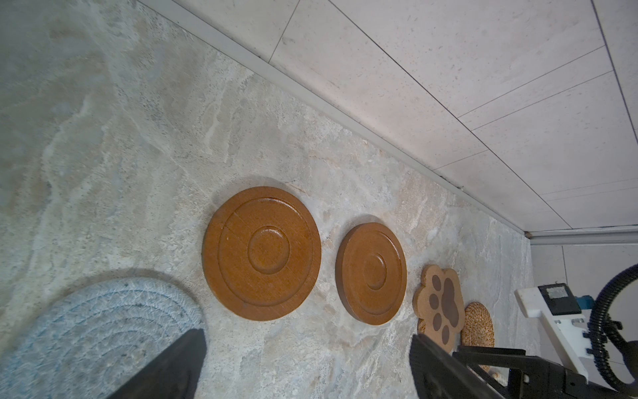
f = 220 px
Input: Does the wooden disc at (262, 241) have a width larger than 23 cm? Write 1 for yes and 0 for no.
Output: 0
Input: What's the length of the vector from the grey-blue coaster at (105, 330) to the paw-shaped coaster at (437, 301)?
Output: About 37.3 cm.
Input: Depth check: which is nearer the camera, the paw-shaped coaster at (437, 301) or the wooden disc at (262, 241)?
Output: The wooden disc.
